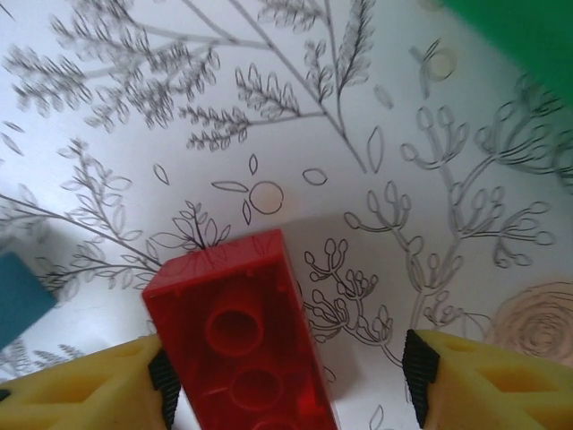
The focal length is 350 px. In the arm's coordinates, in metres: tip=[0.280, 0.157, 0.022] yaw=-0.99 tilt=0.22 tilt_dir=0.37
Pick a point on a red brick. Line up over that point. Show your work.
Red brick: at (234, 336)
Where the gripper would land: (293, 348)
Gap right in the image ~ -0.014 m
Gap up in the image ~ 0.010 m
Image right, in the arm's axes = (cos(yaw), sin(yaw)) = (cos(-0.99), sin(-0.99)) = (0.549, -0.836)
Image up, in the arm's axes = (-sin(yaw), cos(yaw)) = (0.836, 0.549)
Move = gap right * image right + gap up * image up = -0.014 * (0.549, -0.836) + 0.010 * (0.836, 0.549) = (0.001, 0.017) m
Target = tip + move = (0.280, 0.157) + (0.001, 0.017) = (0.281, 0.174) m
Distance to move = sqrt(0.001**2 + 0.017**2) = 0.017 m
Lined up to begin with (within 0.02 m)? 0.017 < 0.02, so yes
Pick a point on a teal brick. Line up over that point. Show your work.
Teal brick: at (18, 296)
Where the gripper would land: (293, 348)
Gap right in the image ~ -0.071 m
Gap up in the image ~ 0.016 m
Image right, in the arm's axes = (cos(yaw), sin(yaw)) = (cos(-0.99), sin(-0.99)) = (0.549, -0.836)
Image up, in the arm's axes = (-sin(yaw), cos(yaw)) = (0.836, 0.549)
Move = gap right * image right + gap up * image up = -0.071 * (0.549, -0.836) + 0.016 * (0.836, 0.549) = (-0.026, 0.068) m
Target = tip + move = (0.280, 0.157) + (-0.026, 0.068) = (0.254, 0.225) m
Distance to move = sqrt((-0.026)**2 + 0.068**2) = 0.073 m
Lined up to begin with (within 0.02 m)? 0.073 >= 0.02, so no
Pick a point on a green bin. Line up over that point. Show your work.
Green bin: at (528, 36)
Where the gripper would land: (293, 348)
Gap right in the image ~ 0.060 m
Gap up in the image ~ 0.078 m
Image right, in the arm's axes = (cos(yaw), sin(yaw)) = (cos(-0.99), sin(-0.99)) = (0.549, -0.836)
Image up, in the arm's axes = (-sin(yaw), cos(yaw)) = (0.836, 0.549)
Move = gap right * image right + gap up * image up = 0.060 * (0.549, -0.836) + 0.078 * (0.836, 0.549) = (0.098, -0.007) m
Target = tip + move = (0.280, 0.157) + (0.098, -0.007) = (0.378, 0.150) m
Distance to move = sqrt(0.098**2 + (-0.007)**2) = 0.098 m
Lined up to begin with (within 0.02 m)? 0.098 >= 0.02, so no
